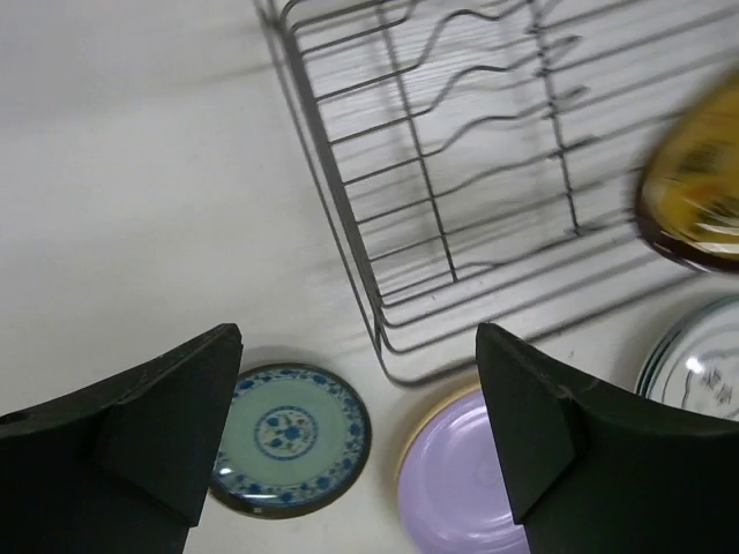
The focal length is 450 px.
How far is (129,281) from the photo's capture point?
338 mm

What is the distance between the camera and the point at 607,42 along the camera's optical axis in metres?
0.356

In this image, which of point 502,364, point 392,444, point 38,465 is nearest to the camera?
point 38,465

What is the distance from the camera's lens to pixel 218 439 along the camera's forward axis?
131 mm

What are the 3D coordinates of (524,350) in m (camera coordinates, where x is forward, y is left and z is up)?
(0.114, -0.038, -0.017)

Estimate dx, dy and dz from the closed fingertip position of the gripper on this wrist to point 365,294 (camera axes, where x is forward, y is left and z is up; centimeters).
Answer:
(22.5, 0.0, 0.7)

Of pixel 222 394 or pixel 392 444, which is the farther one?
pixel 392 444

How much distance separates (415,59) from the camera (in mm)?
332

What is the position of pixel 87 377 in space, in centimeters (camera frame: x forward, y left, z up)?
(35.1, 22.4, -7.4)

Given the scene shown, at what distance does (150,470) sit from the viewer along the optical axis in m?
0.091

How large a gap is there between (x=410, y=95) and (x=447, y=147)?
0.049 meters

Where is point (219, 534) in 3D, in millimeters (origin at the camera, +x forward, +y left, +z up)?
(410, 140, -231)

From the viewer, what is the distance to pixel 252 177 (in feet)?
1.096

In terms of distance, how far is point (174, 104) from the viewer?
0.312m

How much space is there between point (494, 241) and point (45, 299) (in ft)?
1.157

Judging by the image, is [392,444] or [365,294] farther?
[392,444]

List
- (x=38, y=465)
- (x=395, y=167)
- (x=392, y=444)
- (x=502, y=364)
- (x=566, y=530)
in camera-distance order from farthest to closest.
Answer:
(x=392, y=444), (x=395, y=167), (x=502, y=364), (x=566, y=530), (x=38, y=465)

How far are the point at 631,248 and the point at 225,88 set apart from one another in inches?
14.54

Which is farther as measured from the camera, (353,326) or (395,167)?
(353,326)

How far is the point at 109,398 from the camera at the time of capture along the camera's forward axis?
3.38 inches

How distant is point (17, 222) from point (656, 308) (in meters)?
0.542

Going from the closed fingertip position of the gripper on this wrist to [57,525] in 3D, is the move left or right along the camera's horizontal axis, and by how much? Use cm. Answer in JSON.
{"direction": "left", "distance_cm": 4.1}

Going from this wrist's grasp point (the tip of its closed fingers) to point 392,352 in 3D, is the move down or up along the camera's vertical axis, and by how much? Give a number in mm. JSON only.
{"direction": "down", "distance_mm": 44}

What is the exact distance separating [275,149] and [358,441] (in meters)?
0.255

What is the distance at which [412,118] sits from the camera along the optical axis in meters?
0.344

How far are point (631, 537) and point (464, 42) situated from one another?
0.348m

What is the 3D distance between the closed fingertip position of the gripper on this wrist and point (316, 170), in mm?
220
